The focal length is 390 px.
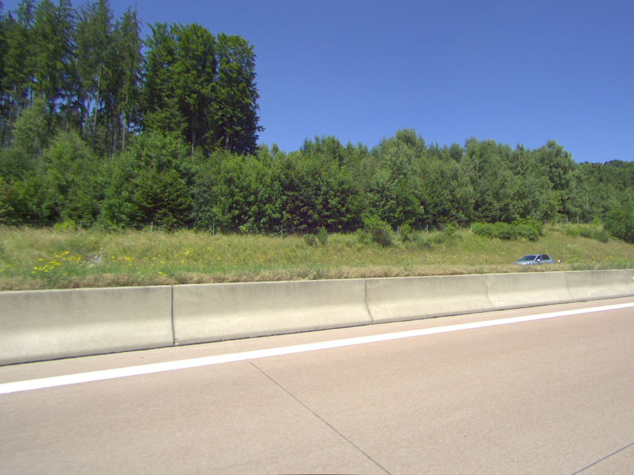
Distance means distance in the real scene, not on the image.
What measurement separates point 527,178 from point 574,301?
6292cm

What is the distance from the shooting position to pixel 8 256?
2253 cm

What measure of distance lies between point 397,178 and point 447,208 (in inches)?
460

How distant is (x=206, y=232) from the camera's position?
34062mm

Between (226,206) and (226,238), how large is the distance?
7.96 m

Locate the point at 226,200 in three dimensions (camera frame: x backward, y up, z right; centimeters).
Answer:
(-3929, 359, -911)

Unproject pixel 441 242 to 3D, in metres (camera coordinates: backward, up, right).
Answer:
(-43.64, -0.49, 13.97)

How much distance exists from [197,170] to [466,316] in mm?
39743

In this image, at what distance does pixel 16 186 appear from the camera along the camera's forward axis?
103 feet

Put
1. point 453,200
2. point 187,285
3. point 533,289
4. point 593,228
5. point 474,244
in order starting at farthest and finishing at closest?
1. point 593,228
2. point 453,200
3. point 474,244
4. point 533,289
5. point 187,285

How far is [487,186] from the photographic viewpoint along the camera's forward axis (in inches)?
2521

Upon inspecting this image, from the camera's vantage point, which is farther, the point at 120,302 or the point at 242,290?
the point at 242,290

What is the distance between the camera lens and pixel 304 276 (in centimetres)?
702

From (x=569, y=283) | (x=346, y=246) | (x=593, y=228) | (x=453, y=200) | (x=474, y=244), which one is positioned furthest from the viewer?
(x=593, y=228)

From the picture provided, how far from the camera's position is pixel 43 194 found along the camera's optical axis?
32.4 metres

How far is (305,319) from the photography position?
6663mm

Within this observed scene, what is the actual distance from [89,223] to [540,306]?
37630mm

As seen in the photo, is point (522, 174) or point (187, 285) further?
point (522, 174)

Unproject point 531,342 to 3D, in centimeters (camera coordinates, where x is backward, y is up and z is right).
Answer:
(-591, -155, 328)

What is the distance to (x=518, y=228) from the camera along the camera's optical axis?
54275 mm

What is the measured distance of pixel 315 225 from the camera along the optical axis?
42.3 meters

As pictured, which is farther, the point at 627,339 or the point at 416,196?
the point at 416,196

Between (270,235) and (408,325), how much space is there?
1223 inches
